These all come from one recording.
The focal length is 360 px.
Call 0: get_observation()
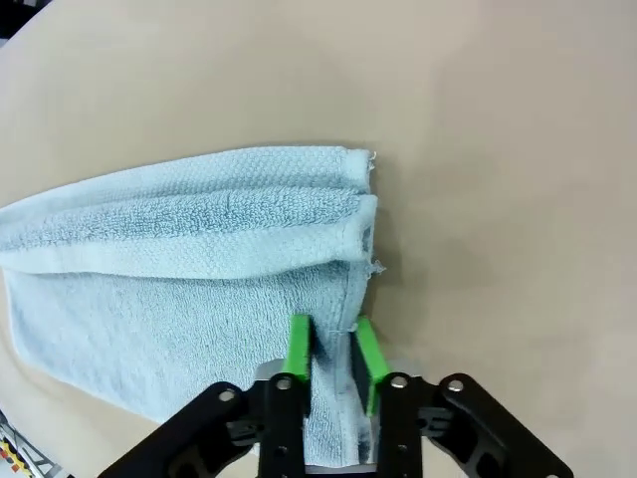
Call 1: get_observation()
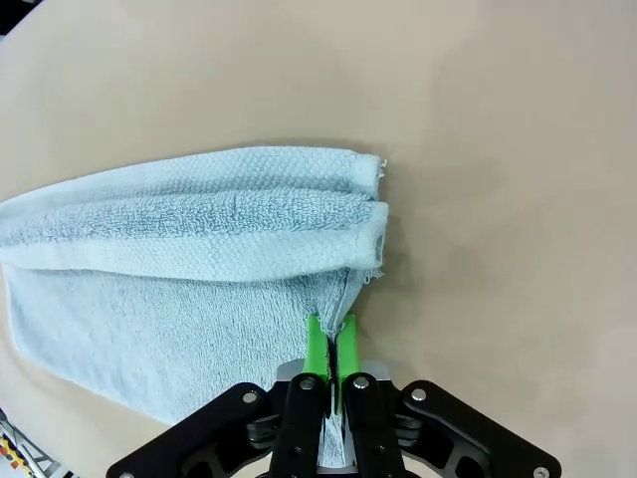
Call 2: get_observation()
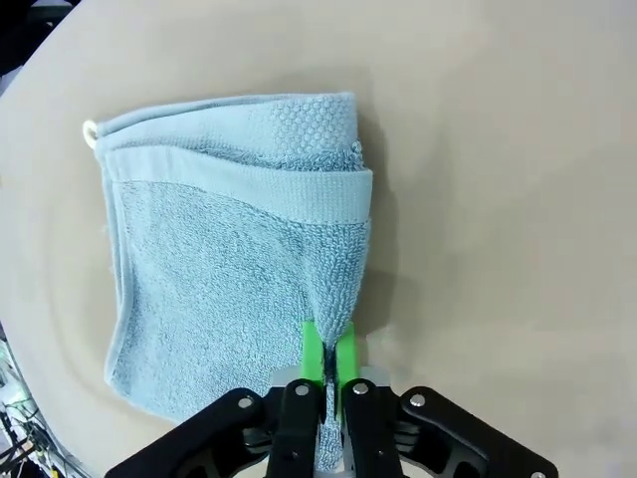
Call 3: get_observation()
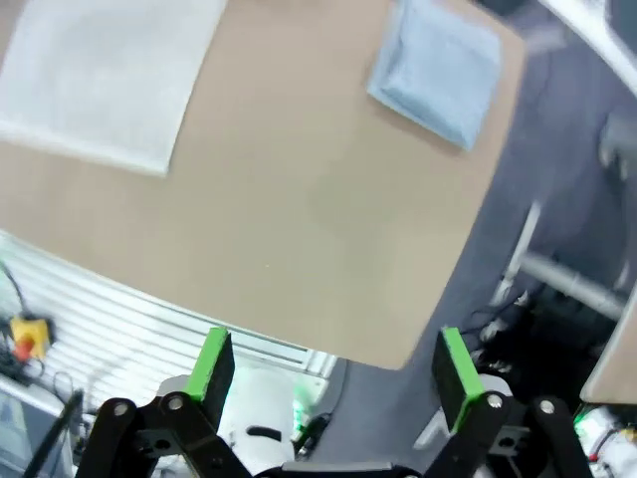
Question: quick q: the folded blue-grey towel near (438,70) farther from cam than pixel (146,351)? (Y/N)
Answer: N

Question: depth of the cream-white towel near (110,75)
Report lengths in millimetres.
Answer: approximately 405mm

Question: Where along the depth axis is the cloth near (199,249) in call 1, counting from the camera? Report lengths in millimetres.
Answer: approximately 141mm

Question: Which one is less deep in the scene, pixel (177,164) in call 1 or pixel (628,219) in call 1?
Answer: pixel (628,219) in call 1

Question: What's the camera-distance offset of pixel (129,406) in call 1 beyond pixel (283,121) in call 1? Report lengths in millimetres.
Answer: approximately 71mm

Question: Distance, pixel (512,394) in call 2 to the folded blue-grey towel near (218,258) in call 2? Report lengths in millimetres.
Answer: approximately 153mm

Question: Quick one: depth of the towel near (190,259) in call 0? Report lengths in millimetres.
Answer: approximately 146mm

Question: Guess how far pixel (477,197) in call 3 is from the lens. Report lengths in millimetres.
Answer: approximately 523mm

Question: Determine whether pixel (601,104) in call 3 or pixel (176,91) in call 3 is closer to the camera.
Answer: pixel (176,91) in call 3

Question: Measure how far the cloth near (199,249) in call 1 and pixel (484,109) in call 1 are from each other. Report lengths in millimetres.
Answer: approximately 121mm

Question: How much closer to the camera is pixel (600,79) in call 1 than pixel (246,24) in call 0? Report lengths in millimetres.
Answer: 36mm

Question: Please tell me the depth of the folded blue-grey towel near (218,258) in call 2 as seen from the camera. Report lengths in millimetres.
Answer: approximately 161mm

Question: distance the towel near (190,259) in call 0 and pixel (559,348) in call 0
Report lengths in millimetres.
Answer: approximately 166mm

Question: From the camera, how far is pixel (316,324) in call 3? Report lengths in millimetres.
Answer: approximately 533mm

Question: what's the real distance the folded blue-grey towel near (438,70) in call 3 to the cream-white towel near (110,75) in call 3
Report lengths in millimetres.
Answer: approximately 457mm

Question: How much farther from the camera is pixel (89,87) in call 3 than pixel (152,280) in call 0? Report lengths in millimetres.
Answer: 235mm

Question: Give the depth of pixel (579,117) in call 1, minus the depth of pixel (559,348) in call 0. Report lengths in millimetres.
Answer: -28mm

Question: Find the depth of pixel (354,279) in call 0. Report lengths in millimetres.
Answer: approximately 136mm

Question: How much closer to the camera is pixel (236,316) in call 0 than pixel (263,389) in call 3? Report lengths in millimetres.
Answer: 474mm

